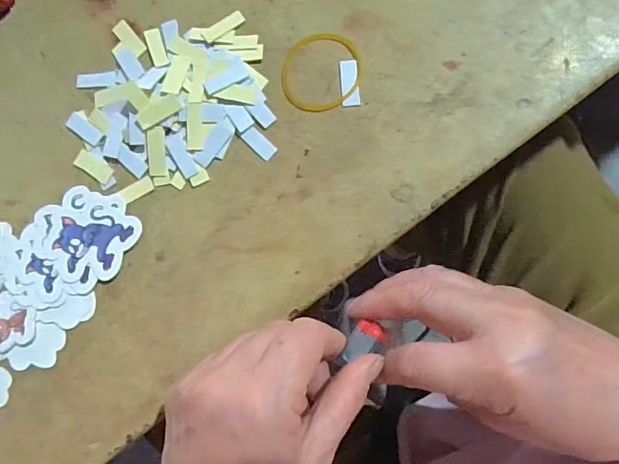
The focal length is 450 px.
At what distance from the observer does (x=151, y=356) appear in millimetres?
282

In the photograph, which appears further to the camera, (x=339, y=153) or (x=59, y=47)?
(x=59, y=47)

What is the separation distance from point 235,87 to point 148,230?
10.5 cm

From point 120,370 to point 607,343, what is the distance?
0.890ft

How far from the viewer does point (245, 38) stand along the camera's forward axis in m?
0.286

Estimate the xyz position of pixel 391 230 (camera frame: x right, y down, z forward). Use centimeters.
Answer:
(4.8, -0.1, 26.3)

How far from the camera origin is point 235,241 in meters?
0.280

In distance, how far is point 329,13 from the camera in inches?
11.03

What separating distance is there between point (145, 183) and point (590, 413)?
10.56 inches

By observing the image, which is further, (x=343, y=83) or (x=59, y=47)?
(x=59, y=47)

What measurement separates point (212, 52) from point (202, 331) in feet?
0.573

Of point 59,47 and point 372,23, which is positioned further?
point 59,47

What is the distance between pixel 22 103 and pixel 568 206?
1.345 ft

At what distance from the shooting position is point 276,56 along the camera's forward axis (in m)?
0.283

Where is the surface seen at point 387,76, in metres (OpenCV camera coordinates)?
(0.047, -0.093, 0.272)

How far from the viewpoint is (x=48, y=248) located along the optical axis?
293 mm

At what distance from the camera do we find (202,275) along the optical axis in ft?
0.925

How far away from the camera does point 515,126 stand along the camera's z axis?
25.8cm

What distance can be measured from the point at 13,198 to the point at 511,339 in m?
0.314

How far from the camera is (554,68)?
25.4 centimetres

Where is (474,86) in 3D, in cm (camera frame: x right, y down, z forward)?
(9.6, -8.5, 26.3)
